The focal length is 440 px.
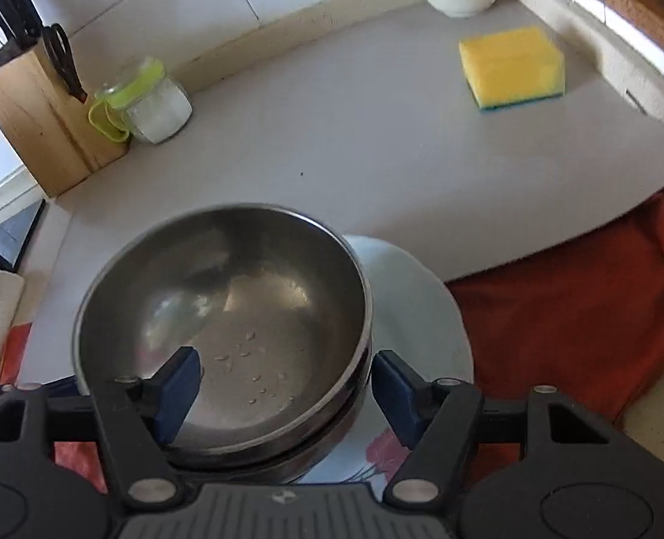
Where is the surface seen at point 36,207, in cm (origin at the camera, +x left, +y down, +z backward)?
(43.6, -9.0, -56.1)

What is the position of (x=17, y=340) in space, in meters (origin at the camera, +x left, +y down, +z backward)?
(0.330, 0.080, -0.391)

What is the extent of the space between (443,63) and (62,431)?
0.411 metres

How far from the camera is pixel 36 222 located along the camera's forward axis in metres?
0.545

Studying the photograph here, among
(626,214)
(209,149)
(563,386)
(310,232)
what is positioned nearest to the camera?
(310,232)

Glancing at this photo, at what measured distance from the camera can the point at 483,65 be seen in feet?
0.989

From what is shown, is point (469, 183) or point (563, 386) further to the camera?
point (469, 183)

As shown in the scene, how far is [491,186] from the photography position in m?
0.281

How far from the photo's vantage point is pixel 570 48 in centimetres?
33.3

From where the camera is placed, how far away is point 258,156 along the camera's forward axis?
0.402m

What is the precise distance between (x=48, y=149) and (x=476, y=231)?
53.1 cm

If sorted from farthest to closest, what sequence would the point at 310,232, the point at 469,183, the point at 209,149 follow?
the point at 209,149
the point at 469,183
the point at 310,232

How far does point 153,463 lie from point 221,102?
509 millimetres

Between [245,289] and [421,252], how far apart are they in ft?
0.432

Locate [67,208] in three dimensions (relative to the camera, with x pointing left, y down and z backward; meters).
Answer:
(0.349, -0.079, -0.521)

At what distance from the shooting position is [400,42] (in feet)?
1.419

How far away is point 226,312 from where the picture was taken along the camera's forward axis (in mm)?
176

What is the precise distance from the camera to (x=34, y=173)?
51.7cm

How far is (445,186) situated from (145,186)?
0.326 metres

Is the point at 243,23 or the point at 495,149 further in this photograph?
the point at 243,23

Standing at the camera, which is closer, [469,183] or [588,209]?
[588,209]

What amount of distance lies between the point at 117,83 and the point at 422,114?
0.342m

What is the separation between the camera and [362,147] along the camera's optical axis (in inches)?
13.91
